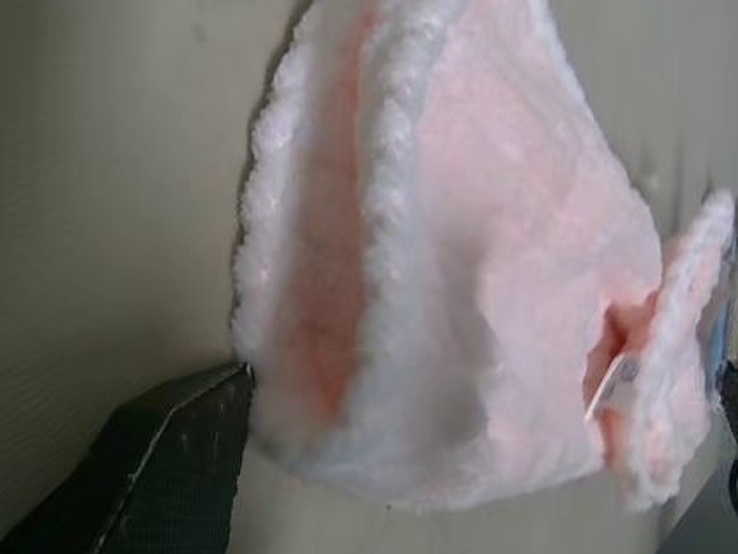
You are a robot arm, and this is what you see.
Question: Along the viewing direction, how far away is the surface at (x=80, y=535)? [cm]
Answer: It's 6.1 cm away.

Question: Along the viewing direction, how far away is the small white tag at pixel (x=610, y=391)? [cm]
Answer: It's 18.8 cm away.

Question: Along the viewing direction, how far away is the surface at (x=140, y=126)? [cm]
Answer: It's 8.6 cm away.

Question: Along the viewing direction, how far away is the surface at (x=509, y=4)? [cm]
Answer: It's 13.0 cm away.

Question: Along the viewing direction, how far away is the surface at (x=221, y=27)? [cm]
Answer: It's 9.6 cm away.

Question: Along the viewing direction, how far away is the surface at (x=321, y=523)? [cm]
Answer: It's 11.2 cm away.

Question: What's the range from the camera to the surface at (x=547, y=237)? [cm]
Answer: Looks like 14.9 cm.

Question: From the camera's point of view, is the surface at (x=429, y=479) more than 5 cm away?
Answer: Yes.

